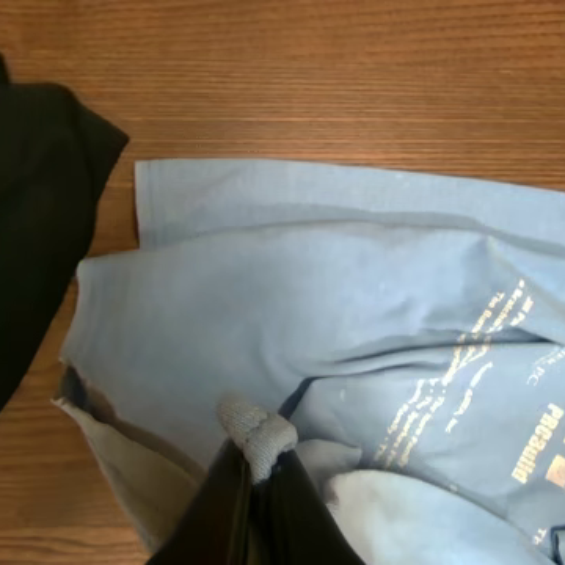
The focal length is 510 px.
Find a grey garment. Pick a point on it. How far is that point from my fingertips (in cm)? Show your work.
Where the fingertips would meet: pixel (254, 463), depth ≈ 9.5 cm
Grey garment: pixel (515, 328), depth ≈ 33.6 cm
Forward = object depth - fingertip depth = 33.6 - 9.5 = 24.1 cm
Right of the fingertips ≈ 17.0 cm
Down from the fingertips ≈ -0.4 cm
Total distance = sqrt(forward^2 + right^2 + down^2) = sqrt(24.1^2 + 17.0^2 + (-0.4)^2) = 29.5 cm
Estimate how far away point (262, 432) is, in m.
0.089
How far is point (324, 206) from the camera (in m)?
0.327
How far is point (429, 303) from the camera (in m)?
0.328
